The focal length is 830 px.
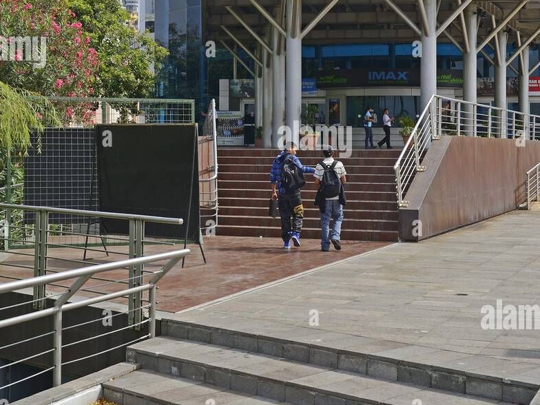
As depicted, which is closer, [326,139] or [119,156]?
[119,156]

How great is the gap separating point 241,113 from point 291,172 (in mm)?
25285

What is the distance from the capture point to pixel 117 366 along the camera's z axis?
797cm

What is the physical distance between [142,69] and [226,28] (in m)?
5.65

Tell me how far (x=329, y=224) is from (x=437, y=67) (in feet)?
101

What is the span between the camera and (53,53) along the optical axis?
69.0 feet

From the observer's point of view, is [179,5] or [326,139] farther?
[179,5]

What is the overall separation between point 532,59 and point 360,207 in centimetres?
3205

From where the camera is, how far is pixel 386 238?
50.9 feet

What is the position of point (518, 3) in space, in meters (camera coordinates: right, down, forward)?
(8.44, -6.78, 27.66)

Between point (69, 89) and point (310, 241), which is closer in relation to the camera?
point (310, 241)

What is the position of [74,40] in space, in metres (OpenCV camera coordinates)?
(-5.01, -4.16, 21.46)

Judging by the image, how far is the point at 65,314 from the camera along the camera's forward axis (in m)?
9.52

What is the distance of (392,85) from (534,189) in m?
14.1

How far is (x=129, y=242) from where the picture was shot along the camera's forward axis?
8.79 metres

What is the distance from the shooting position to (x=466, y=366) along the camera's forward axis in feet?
21.4

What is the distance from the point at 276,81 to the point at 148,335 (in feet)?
71.4

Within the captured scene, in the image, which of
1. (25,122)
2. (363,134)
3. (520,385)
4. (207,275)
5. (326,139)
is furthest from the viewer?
(363,134)

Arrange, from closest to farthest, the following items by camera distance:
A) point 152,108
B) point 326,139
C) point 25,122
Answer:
point 25,122 → point 152,108 → point 326,139

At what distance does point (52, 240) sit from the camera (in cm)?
1521

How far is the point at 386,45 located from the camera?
40.1 metres

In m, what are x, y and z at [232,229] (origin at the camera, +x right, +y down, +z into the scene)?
(-0.74, 0.52, 16.61)

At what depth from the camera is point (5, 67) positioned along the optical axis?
20.3 metres
